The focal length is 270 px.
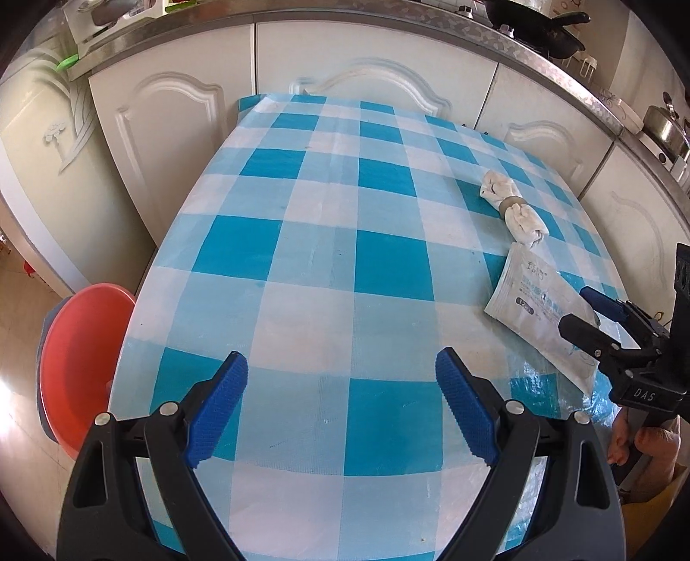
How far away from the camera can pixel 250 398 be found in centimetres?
12.6

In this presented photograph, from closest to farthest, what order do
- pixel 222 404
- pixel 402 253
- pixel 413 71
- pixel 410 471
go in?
pixel 222 404 → pixel 410 471 → pixel 402 253 → pixel 413 71

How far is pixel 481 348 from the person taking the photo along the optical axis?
159 millimetres

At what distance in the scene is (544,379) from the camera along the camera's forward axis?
0.488 feet

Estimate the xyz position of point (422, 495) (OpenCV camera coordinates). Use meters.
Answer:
(0.045, 0.117, 0.105)

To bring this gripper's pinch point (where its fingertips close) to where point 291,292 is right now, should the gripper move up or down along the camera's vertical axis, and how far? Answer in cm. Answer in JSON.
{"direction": "up", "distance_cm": 2.8}

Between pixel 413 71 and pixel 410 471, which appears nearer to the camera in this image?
pixel 410 471

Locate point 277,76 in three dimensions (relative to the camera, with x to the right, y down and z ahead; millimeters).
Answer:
(-106, -344, 335)

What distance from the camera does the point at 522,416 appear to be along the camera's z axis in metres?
0.060

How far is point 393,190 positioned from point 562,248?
0.757 feet

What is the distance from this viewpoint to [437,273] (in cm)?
18.8

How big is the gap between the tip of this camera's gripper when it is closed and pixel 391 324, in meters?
0.045

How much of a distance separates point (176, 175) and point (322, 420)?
1.996ft

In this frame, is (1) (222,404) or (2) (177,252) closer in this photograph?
(1) (222,404)

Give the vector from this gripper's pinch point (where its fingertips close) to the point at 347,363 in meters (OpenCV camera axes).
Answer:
(0.004, 0.011, 0.014)

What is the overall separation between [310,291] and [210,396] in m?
0.100

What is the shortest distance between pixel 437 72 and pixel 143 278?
99.7cm

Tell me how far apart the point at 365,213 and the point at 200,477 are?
0.716 ft

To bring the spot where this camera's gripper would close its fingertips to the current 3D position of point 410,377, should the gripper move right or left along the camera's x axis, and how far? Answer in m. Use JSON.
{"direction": "right", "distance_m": 0.041}

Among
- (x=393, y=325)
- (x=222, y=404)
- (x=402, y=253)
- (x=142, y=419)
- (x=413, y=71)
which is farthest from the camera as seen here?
(x=413, y=71)

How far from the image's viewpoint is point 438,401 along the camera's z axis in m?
0.137

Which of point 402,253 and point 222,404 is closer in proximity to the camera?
point 222,404

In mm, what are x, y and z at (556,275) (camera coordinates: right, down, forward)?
(199, -6, 185)

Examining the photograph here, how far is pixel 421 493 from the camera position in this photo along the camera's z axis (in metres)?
0.106

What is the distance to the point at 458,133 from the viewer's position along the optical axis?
1.188 ft

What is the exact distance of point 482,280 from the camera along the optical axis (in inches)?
7.52

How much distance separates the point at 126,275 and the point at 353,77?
2.726 ft
